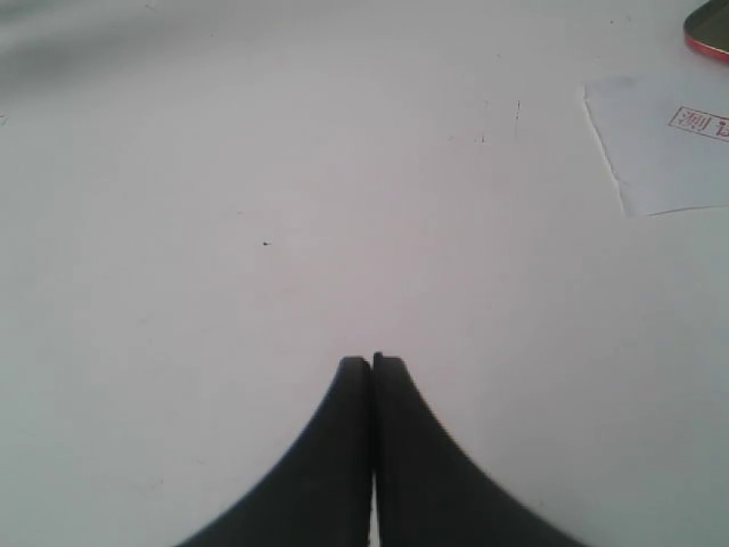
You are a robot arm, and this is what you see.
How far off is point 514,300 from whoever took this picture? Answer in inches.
The depth is 11.1 inches.
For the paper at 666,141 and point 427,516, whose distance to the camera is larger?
Probably the paper at 666,141.
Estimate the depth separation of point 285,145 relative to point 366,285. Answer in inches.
3.8 inches.
